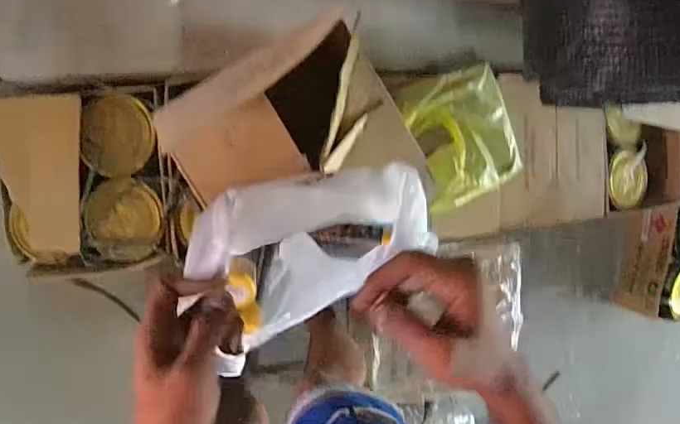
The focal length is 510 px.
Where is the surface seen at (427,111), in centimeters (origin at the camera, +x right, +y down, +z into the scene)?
(17.5, -19.3, 98.0)

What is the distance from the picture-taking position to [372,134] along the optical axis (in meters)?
0.794

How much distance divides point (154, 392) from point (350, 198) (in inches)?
12.06

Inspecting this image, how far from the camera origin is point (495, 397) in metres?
0.345

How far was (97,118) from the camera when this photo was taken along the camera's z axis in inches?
34.89

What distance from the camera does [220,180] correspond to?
732mm

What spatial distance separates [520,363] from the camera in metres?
0.357

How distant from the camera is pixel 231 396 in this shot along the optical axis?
0.893 meters

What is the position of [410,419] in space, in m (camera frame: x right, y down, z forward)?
(0.170, 0.451, 1.045)

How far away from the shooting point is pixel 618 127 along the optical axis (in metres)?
1.172

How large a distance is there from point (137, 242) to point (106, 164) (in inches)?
6.45

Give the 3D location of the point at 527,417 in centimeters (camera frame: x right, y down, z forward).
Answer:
(14.8, 15.5, 34.7)

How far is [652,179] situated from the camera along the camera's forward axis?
1.530 meters

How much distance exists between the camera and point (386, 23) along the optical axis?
1029 mm
